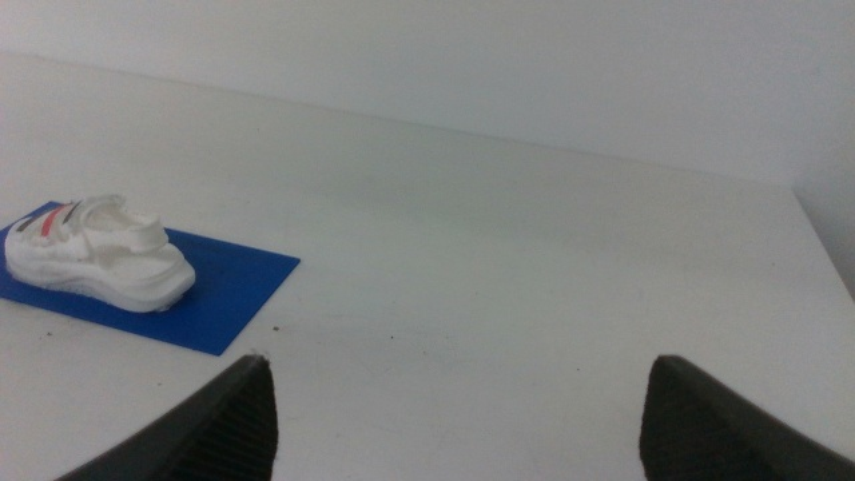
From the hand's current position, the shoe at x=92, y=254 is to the left.
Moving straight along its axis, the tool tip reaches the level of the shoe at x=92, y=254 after 213 mm.
